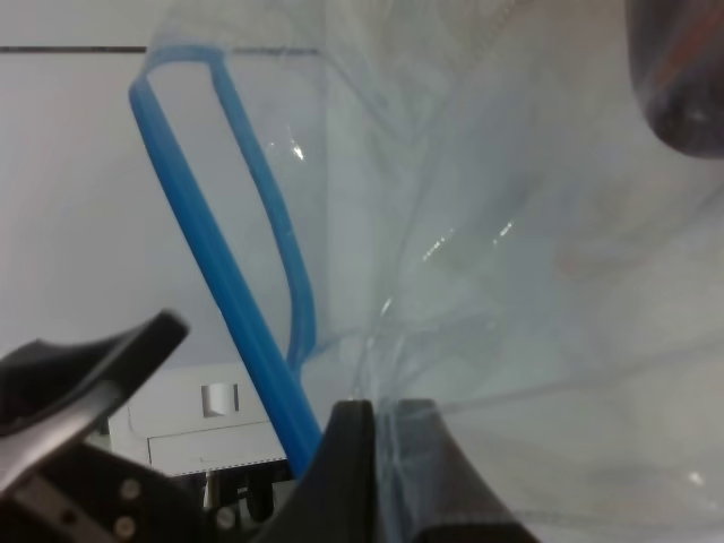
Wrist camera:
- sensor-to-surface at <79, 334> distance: 936 millimeters
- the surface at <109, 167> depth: 848 millimeters
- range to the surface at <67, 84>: 802 millimeters
